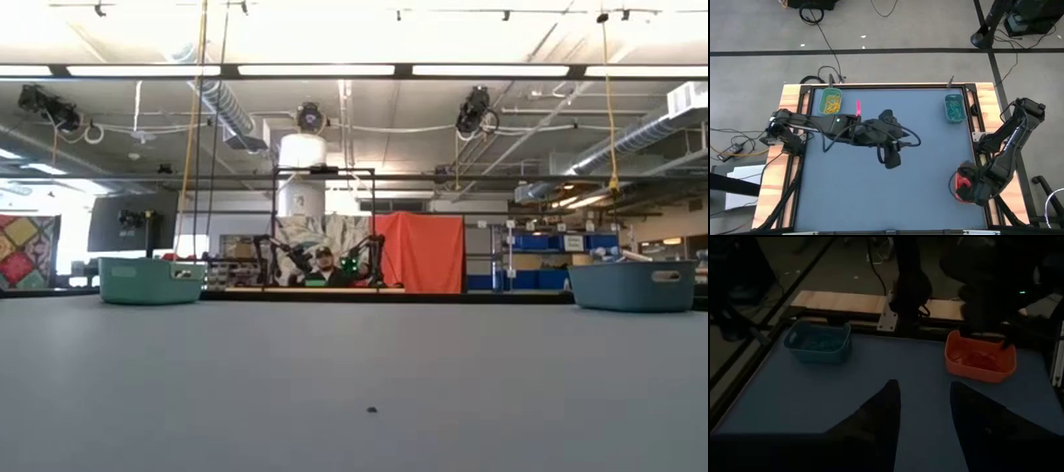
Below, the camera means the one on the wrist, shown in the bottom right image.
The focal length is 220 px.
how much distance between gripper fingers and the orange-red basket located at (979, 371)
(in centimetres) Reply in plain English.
From the fingertips, the distance to the orange-red basket located at (979, 371) comes to 39.3 cm.

